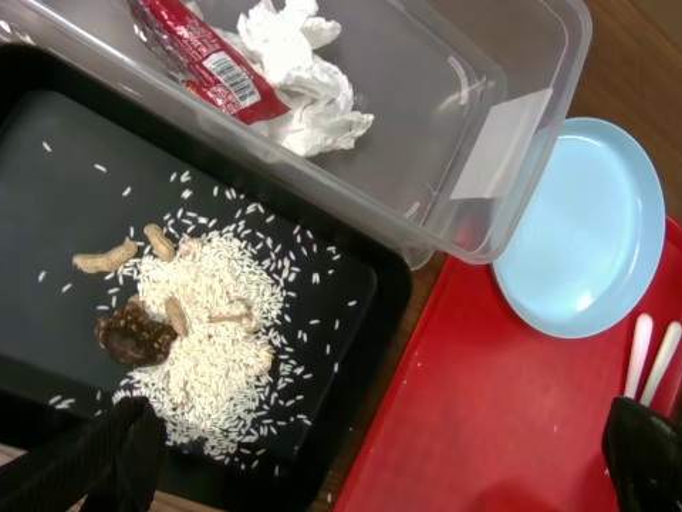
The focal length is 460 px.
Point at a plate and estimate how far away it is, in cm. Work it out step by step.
Position in the image: (577, 262)
Opposite edges: (542, 330), (637, 144)
Size in pixels = √((637 - 542)² + (330 - 144)²) = 209 px
True size ≈ 19.4 cm
Depth = focal length × true size / size in pixels = 460 × 19.4 / 209 = 42.7 cm
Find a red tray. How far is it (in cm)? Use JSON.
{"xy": [483, 441], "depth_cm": 38.5}
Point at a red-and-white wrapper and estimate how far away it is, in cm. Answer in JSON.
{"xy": [202, 61], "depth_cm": 24.6}
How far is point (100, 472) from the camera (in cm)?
7.6
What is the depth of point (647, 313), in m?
0.449
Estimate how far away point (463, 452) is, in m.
0.377
